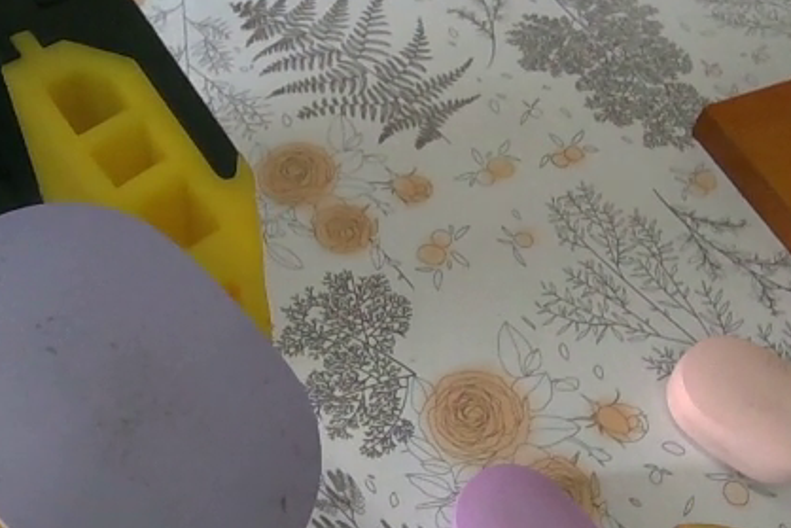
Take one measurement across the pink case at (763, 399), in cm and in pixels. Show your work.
Real size: about 4.4 cm
Edge pixels: (726, 462), (787, 362)
Size in pixels = sqrt((787 - 726)^2 + (462 - 362)^2) = 117 px
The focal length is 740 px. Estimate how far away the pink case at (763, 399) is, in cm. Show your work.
Distance = focal length * real size / size in pixels = 740 * 4.4 / 117 = 27.8 cm
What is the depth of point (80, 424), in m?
0.090
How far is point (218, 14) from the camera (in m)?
0.431
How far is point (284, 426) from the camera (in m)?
0.099
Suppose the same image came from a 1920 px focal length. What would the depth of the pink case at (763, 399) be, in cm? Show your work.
Distance = focal length * real size / size in pixels = 1920 * 4.4 / 117 = 72.2 cm
